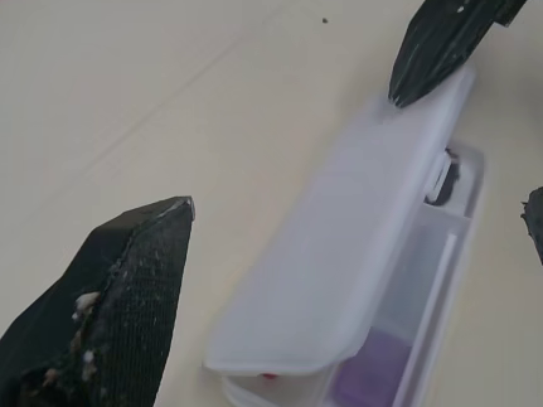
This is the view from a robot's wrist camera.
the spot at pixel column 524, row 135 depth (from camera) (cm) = 33.3
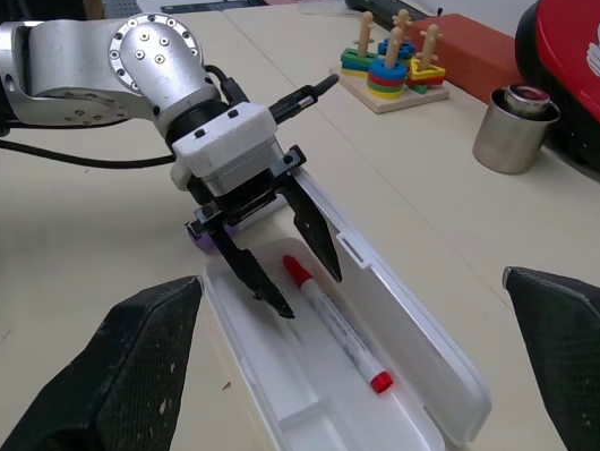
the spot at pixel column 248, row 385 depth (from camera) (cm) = 28.6
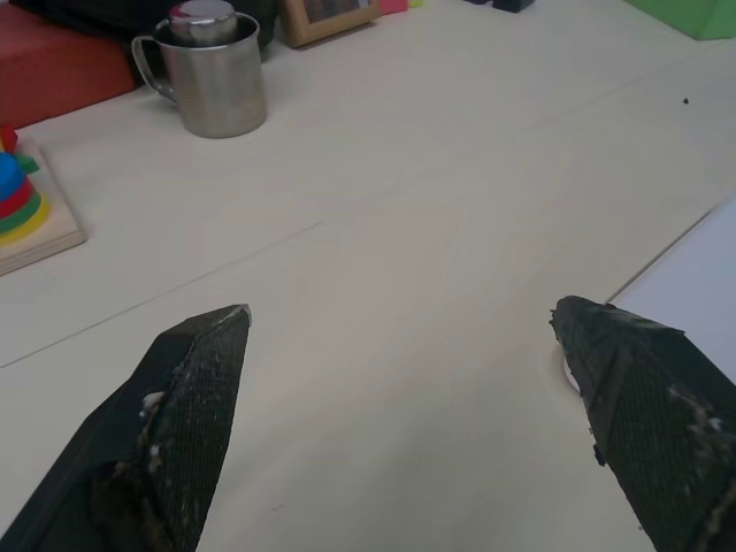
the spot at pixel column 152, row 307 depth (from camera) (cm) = 25.5
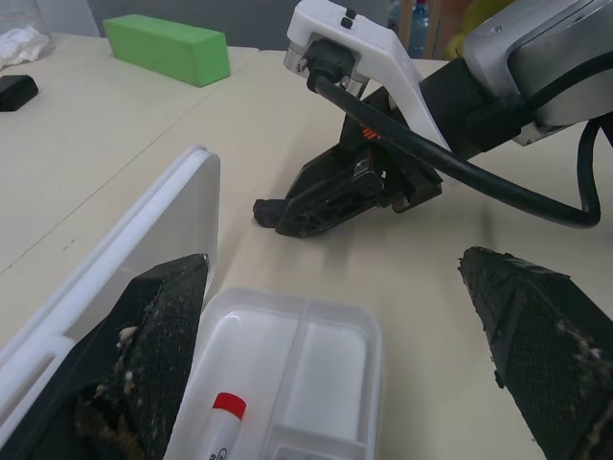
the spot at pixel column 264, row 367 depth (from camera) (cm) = 18.1
